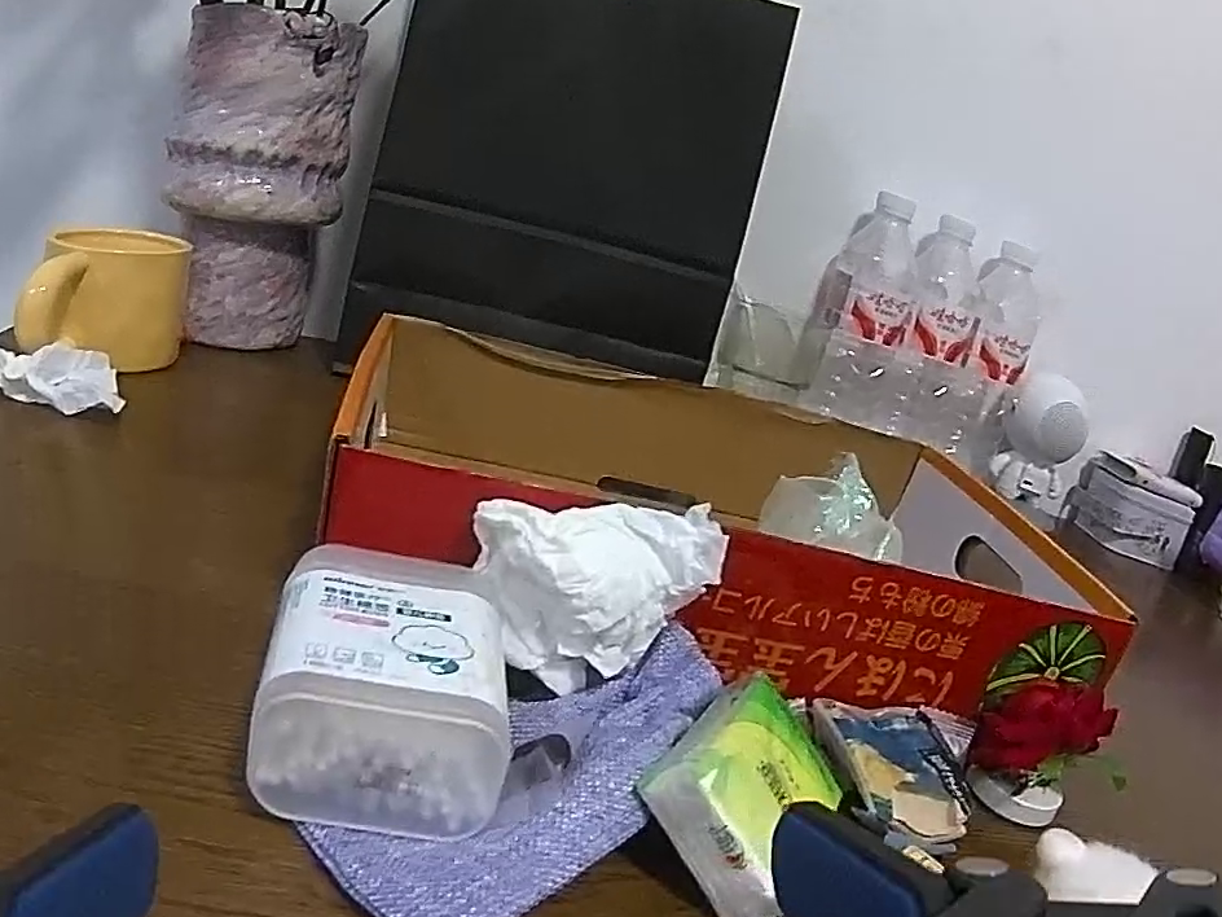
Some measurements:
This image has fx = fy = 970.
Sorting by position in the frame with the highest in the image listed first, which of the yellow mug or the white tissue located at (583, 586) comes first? the yellow mug
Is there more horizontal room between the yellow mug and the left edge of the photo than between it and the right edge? no
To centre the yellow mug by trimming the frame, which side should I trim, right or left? right
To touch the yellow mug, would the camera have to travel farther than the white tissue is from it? yes
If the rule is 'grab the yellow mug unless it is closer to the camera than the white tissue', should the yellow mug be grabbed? yes
